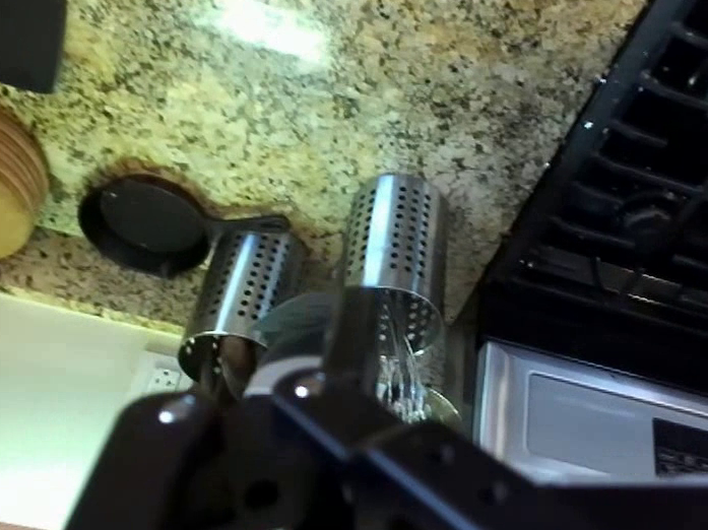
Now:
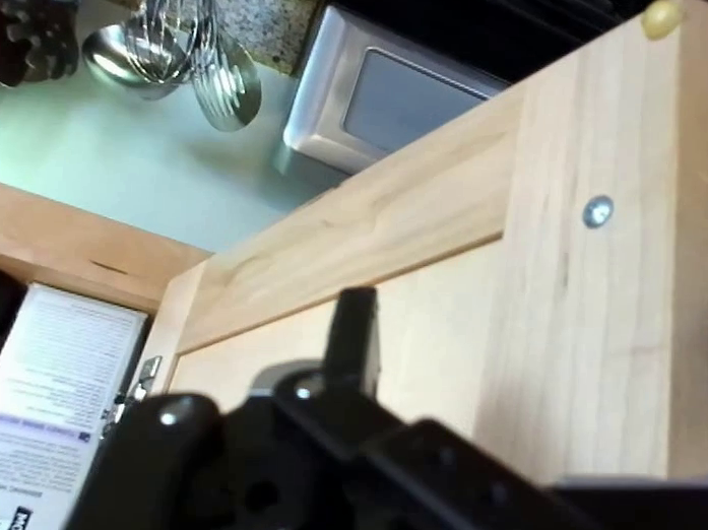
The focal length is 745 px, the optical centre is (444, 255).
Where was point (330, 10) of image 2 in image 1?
[489, 344]
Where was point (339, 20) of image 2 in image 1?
[498, 351]
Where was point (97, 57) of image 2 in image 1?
hidden
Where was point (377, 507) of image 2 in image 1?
on the gripper
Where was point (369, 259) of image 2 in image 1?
out of view
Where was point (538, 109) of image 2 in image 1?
out of view
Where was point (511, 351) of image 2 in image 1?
out of view
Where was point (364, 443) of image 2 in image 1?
on the gripper
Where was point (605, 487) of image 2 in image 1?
on the gripper
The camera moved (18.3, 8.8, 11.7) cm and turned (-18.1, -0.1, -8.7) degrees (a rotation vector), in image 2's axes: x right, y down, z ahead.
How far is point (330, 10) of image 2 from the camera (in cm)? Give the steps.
In image 1: (489, 344)
Lens distortion: small
Corrected for the turn = (489, 344) rotated by (18.1, 0.1, 8.7) degrees = (495, 113)
Shift in x = 495 - 330 = 165 px
Pixels from centre = 495 - 444 = 51 px
Depth = (focal length · move right - pixels from centre · move ahead) / shift = (745 · 18.3 - 51 · 11.7) / 165 = (13633.5 - 596.7) / 165 = 13036.8 / 165 = 79.0 cm
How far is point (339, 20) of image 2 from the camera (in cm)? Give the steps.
In image 1: (498, 351)
Lens distortion: small
Corrected for the turn = (498, 351) rotated by (18.1, 0.1, 8.7) degrees = (503, 122)
Shift in x = 503 - 339 = 164 px
Pixels from centre = 503 - 444 = 59 px
Depth = (focal length · move right - pixels from centre · move ahead) / shift = (745 · 18.3 - 59 · 11.7) / 164 = (13633.5 - 690.3) / 164 = 12943.2 / 164 = 78.9 cm
